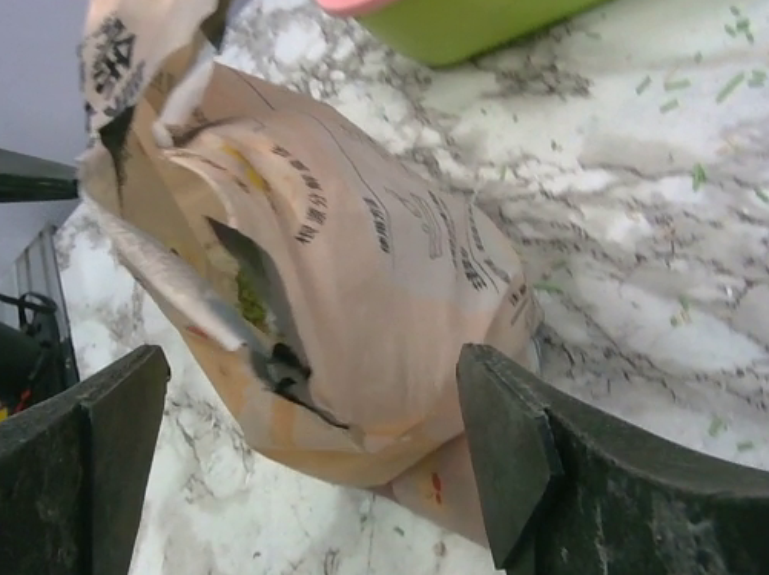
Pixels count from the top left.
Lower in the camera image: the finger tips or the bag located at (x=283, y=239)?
The finger tips.
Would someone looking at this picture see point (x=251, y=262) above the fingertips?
Yes.
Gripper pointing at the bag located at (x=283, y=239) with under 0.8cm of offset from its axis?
No.
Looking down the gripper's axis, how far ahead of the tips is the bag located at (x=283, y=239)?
Approximately 2.2cm.
